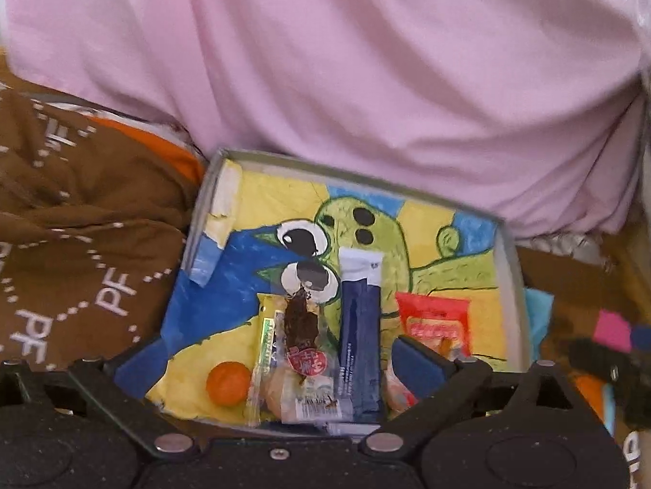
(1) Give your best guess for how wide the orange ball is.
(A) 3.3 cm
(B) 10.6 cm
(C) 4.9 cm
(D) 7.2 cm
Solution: (A)
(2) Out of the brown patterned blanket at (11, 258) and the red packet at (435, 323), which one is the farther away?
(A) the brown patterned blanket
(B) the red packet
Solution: (B)
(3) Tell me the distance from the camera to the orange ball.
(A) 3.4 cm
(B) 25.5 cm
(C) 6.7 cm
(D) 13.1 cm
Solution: (B)
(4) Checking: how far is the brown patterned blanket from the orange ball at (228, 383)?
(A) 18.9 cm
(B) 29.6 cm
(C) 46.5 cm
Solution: (A)
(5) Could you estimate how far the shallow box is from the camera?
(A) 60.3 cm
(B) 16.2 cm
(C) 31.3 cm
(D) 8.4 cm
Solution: (C)
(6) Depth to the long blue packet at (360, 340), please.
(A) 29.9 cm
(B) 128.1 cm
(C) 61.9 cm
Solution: (A)
